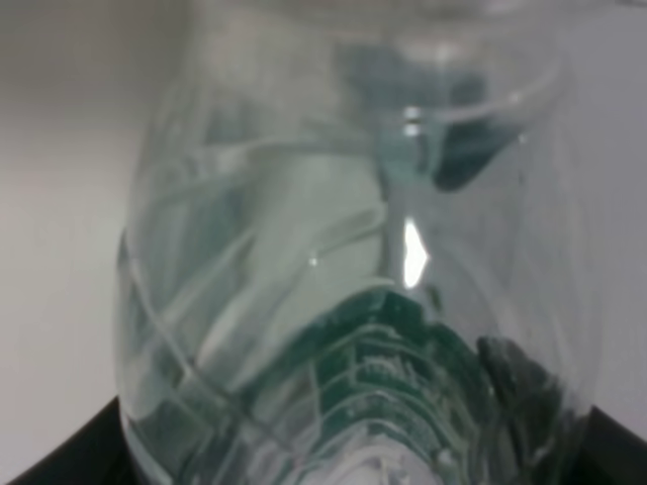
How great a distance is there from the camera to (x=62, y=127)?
0.215 metres

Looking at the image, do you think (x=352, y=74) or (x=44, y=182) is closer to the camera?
(x=44, y=182)

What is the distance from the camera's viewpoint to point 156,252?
25.0 cm

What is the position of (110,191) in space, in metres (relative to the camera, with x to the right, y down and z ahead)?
(-0.082, -0.020, 0.236)

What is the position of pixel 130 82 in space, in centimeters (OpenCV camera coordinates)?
(-7.3, -6.1, 23.4)

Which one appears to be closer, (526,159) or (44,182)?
(44,182)

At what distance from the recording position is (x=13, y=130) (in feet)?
0.661

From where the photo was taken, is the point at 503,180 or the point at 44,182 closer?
the point at 44,182

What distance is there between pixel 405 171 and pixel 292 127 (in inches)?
2.27

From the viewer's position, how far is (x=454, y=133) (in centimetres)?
30.1

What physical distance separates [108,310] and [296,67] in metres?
0.139

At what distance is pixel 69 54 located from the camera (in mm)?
209

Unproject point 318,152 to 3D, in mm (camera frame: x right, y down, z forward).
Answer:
(-3, -43, 288)

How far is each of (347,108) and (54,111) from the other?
0.135 meters

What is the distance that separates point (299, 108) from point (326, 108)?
0.013m

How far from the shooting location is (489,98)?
30.7 centimetres

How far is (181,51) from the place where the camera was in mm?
248

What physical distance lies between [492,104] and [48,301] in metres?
0.220

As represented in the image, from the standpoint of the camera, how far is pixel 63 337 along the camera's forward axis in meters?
0.233

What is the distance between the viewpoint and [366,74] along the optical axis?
30.0cm

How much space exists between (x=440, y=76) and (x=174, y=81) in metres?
0.130
